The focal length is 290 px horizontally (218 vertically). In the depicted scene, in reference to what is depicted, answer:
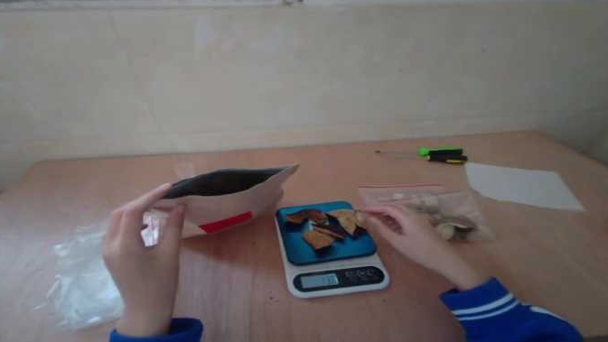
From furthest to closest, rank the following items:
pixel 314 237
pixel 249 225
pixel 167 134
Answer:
1. pixel 167 134
2. pixel 249 225
3. pixel 314 237

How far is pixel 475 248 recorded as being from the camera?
449 mm

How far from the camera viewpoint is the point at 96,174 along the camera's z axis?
59.6 cm

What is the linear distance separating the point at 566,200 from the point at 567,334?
397 millimetres

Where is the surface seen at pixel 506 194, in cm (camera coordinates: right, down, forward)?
(37.2, 5.8, 56.8)

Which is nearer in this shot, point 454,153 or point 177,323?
point 177,323

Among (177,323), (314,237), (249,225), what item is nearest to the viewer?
(177,323)

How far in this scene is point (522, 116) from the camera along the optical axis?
0.693 metres

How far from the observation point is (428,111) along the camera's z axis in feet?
2.161

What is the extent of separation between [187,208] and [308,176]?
1.074ft

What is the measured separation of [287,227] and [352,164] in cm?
25.7

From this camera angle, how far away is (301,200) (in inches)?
21.36

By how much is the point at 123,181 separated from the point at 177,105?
23.6 centimetres

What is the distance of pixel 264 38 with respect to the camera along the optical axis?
497mm

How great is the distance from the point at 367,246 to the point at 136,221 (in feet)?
1.014

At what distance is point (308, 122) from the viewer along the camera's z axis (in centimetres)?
64.6

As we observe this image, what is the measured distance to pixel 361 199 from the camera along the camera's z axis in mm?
529

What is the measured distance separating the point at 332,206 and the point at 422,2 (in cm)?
48.6

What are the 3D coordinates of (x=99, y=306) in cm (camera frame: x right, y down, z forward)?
(-24.3, 21.5, 33.4)

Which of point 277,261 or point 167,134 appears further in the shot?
point 167,134

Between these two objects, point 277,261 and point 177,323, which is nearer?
point 177,323

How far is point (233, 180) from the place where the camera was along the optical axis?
43.4cm

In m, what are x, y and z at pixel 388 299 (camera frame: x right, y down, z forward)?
(0.107, 0.219, 0.389)
